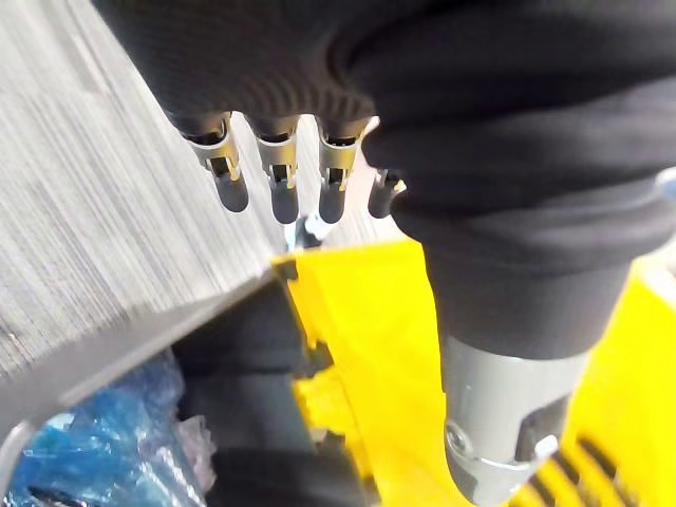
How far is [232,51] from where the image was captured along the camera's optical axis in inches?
2.46

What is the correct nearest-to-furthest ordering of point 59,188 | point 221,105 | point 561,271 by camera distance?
point 561,271
point 221,105
point 59,188

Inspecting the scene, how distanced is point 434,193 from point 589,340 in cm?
4.9

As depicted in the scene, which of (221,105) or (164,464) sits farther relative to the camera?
(164,464)

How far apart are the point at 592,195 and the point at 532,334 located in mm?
33

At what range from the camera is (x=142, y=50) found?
0.211ft

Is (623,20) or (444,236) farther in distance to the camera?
(444,236)

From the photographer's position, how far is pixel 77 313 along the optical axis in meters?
0.503

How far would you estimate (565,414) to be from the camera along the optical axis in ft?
0.296

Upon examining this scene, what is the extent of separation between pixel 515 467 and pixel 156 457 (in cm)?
45.1

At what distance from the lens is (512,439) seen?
0.301 ft

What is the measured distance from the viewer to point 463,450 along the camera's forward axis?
10.3 centimetres

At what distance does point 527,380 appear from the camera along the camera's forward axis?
8.0 cm

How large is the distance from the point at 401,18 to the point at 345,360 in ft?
1.034

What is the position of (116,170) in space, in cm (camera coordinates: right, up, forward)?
(-42.5, 17.1, 59.2)

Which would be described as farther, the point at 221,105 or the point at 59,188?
the point at 59,188

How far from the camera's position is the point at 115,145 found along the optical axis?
0.598 m

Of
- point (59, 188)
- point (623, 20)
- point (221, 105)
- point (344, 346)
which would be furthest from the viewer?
point (59, 188)

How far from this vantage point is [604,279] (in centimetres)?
6.2

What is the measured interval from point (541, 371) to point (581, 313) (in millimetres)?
19

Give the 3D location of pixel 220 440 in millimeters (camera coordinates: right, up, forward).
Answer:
(-173, -242, 437)

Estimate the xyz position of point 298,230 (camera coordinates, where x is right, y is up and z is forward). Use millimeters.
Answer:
(-149, 100, 980)

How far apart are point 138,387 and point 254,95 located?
1.417 ft
